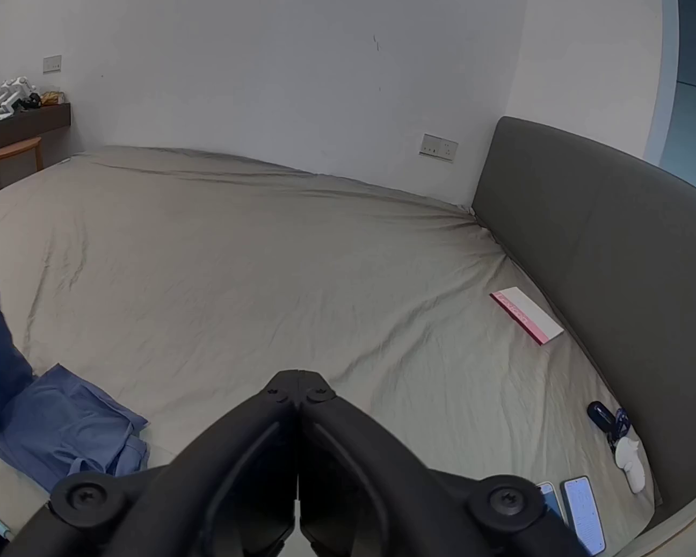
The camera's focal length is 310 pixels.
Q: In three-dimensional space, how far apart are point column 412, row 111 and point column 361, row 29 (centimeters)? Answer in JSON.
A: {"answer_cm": 43.1}
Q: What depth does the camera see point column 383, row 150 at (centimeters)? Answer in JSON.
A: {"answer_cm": 131.0}
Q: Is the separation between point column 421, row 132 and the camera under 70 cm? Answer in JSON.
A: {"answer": false}
